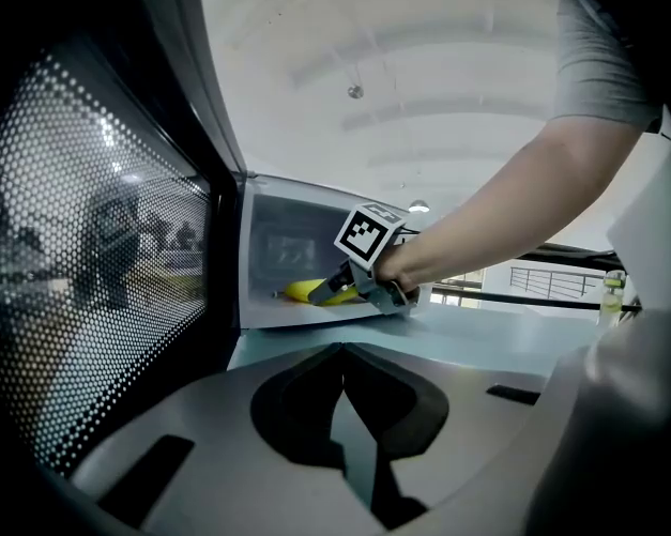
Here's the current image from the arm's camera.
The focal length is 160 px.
viewer distance to the surface at [421, 343] - 23.9 cm.
the surface at [427, 179] vs the surface at [413, 290] farther - The surface at [427, 179].
range to the surface at [336, 158] - 308.5 cm.
Euclidean the surface at [208, 220]–the surface at [460, 228] - 26.6 cm.
